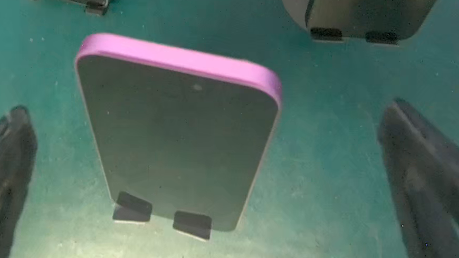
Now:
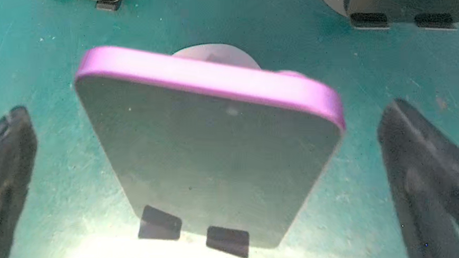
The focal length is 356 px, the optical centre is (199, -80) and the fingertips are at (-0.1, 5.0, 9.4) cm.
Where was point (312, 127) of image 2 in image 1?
[262, 106]
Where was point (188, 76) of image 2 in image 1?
[166, 57]
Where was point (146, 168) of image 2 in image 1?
[127, 151]
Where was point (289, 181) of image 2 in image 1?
[244, 162]
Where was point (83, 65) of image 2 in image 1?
[82, 48]
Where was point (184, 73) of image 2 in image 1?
[167, 55]
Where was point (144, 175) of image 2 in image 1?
[124, 159]
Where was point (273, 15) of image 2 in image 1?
[244, 27]
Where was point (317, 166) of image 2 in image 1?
[262, 144]
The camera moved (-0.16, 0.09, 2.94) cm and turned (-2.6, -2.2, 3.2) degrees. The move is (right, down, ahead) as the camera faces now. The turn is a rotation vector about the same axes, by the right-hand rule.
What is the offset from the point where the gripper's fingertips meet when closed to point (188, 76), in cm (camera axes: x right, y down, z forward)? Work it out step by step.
In image 1: (166, 57)
Lens distortion: small
Corrected for the turn = (166, 57) rotated by (2.6, 2.2, -3.2) degrees = (187, 40)
Parallax in y = 40 - 76 = -36 px
Pixels from centre = 40 - (-80) = 120 px
Depth = (focal length * move down - pixels from centre * move ahead) / parallax = (356 * 0.09 - 120 * 2.94) / (-36) = (32.04 - 352.8) / (-36) = -320.76 / (-36) = 8.9 cm
Right of the camera: about -0.3 cm
Down from the camera: about 3.7 cm
From the fingertips = (right, down, depth) - fingertips = (-0.3, 3.7, 8.9) - (-0.1, 5.0, 9.4) = (-0.2, -1.3, -0.5) cm
Between the fingers? maybe
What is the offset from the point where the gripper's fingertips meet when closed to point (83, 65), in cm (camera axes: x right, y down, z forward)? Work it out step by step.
In image 1: (82, 48)
Lens distortion: small
Corrected for the turn = (82, 48) rotated by (2.6, 2.2, -3.2) degrees = (105, 34)
Parallax in y = 34 - 65 = -31 px
Pixels from centre = 34 - (-80) = 114 px
Depth = (focal length * move down - pixels from centre * move ahead) / parallax = (356 * 0.09 - 114 * 2.94) / (-31) = (32.04 - 335.16) / (-31) = -303.12 / (-31) = 9.8 cm
Right of the camera: about -3.2 cm
Down from the camera: about 3.7 cm
From the fingertips = (right, down, depth) - fingertips = (-3.2, 3.7, 9.8) - (-0.1, 5.0, 9.4) = (-3.1, -1.3, 0.4) cm
Between the fingers? maybe
